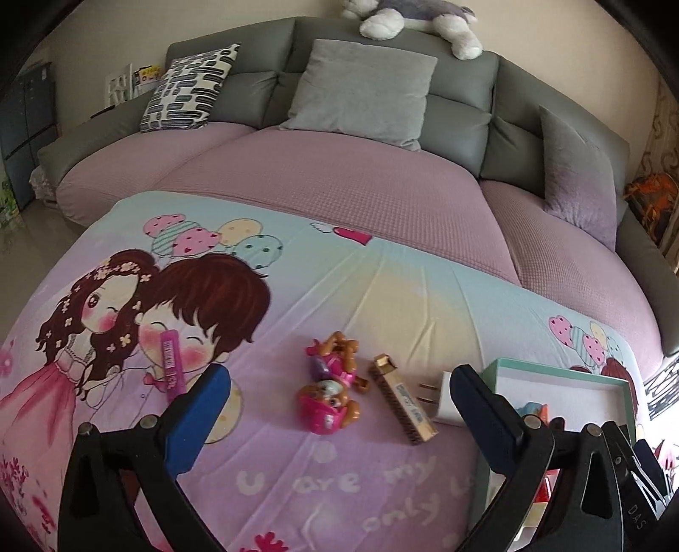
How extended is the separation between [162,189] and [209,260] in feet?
1.007

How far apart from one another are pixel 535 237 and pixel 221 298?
23.63 inches

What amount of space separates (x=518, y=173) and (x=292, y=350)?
0.883 m

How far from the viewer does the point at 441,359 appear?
0.228 meters

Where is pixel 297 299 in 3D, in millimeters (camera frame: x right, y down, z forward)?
(-40, 7, 253)

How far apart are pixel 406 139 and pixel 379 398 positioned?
0.674 meters

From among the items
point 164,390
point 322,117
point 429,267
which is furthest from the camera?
point 322,117

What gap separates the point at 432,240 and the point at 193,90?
3.115ft

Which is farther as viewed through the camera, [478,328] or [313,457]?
[478,328]

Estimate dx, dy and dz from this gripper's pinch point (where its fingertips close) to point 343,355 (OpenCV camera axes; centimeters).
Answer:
(0.5, 1.4, 6.8)

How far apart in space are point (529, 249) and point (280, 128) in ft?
2.356

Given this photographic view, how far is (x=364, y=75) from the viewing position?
0.552m

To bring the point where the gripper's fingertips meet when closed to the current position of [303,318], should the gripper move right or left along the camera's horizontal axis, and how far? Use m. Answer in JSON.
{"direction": "left", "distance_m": 0.032}

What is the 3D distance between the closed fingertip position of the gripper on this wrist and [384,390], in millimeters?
91

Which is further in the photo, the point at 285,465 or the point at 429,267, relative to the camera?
the point at 429,267

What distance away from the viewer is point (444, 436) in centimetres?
18.2

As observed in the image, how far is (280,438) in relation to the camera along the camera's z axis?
0.561 feet

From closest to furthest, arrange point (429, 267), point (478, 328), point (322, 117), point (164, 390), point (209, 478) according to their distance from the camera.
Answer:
point (209, 478)
point (164, 390)
point (478, 328)
point (429, 267)
point (322, 117)

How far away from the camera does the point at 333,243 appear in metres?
0.318

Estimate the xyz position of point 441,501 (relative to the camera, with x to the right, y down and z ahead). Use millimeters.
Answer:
(81, 165, 144)

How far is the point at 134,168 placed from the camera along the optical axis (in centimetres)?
48.9

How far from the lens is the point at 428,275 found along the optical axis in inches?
11.83

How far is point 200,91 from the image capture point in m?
0.622

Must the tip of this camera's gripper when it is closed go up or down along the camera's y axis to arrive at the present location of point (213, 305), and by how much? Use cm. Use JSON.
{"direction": "up", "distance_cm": 2.2}

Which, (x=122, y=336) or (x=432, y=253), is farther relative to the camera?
(x=432, y=253)

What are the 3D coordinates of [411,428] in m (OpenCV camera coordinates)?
(0.057, 0.105, 0.177)

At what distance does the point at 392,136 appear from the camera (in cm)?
60.9
